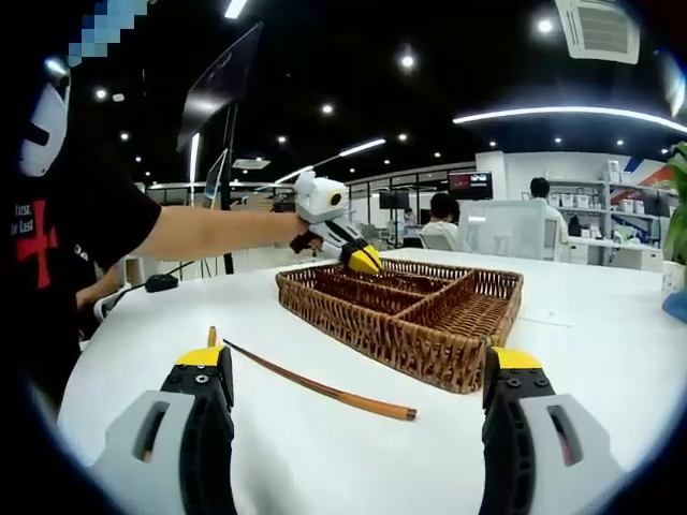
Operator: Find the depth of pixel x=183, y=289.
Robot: approx. 425 mm
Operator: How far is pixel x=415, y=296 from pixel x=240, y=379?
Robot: approx. 216 mm
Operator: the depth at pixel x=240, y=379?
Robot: approx. 168 mm
